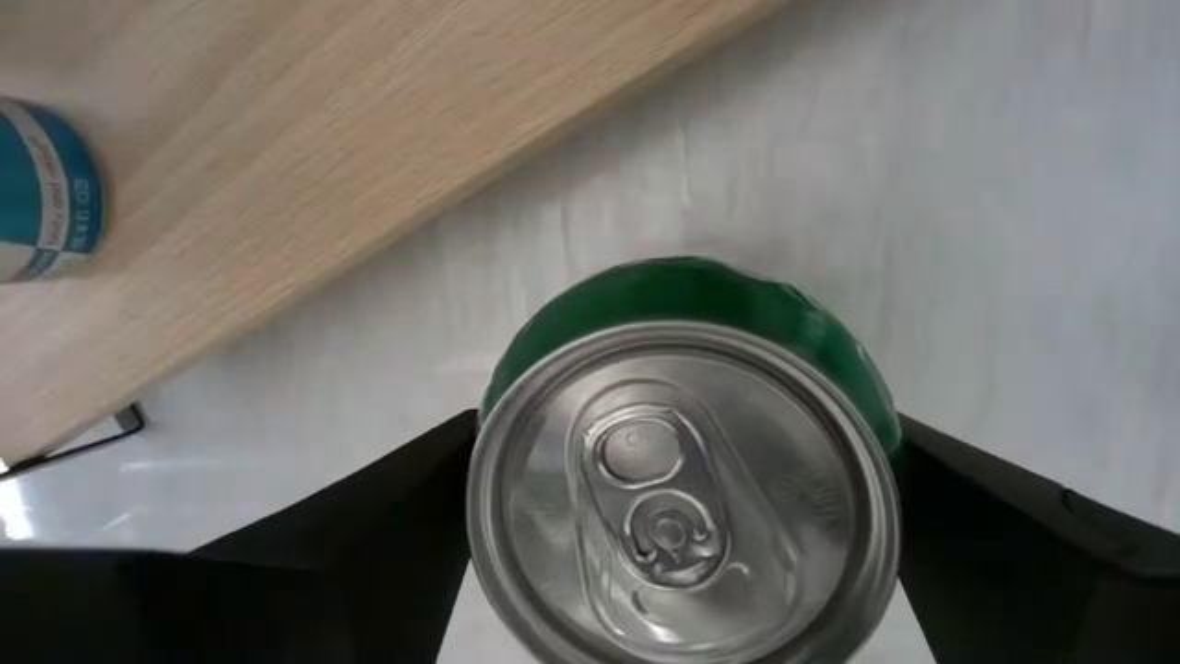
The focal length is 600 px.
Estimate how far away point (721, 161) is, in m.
0.179
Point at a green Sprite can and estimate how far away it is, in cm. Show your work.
Position in the image: (686, 528)
Endpoints: (472, 461), (887, 461)
Size in the image = 887 - 472 = 415 px
Real size ≈ 5.4 cm
Depth = focal length × real size / size in the image = 600 × 5.4 / 415 = 7.8 cm
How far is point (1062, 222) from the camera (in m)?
0.162
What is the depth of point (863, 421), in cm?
7.4
